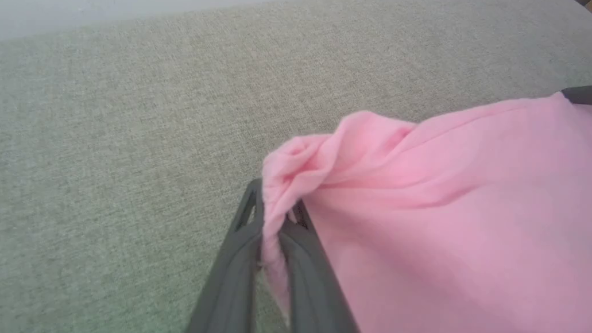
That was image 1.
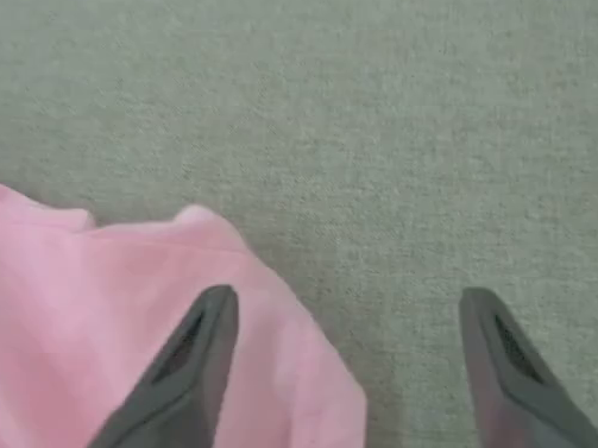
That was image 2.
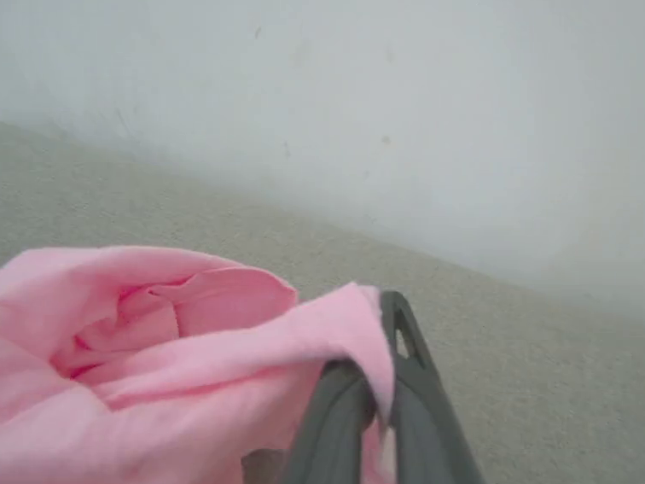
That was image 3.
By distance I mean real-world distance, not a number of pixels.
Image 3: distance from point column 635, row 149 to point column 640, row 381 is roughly 20.4 cm
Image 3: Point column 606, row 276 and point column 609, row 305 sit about 4.3 cm from each other.
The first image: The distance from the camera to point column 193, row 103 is 14.7 cm.
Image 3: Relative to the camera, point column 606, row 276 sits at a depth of 42.8 cm.
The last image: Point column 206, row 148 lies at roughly 58.7 cm from the camera.
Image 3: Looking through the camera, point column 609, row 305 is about 44.4 cm away.
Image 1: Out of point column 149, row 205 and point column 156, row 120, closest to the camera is point column 149, row 205.
